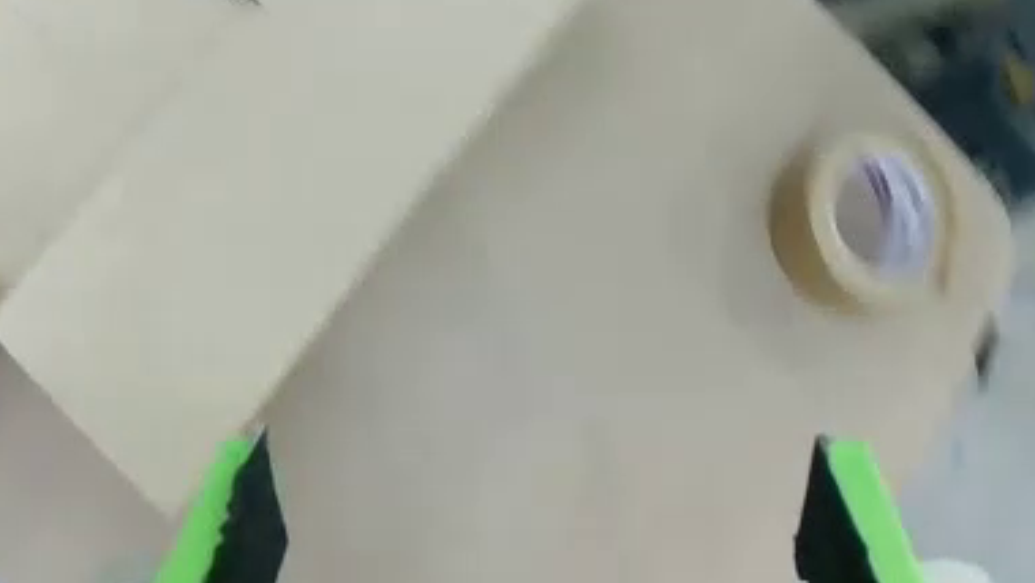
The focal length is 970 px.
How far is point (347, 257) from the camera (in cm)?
36.1
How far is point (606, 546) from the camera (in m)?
0.524
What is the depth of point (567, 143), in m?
0.564
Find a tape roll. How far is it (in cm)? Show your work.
Pixel: (859, 205)
Opposite edges: (857, 137), (857, 311)
Span in the image = 311 - 137 = 174 px
Physical span ≈ 10.5 cm
Distance = focal length * physical span / span in the image = 970 * 10.5 / 174 = 58.5 cm
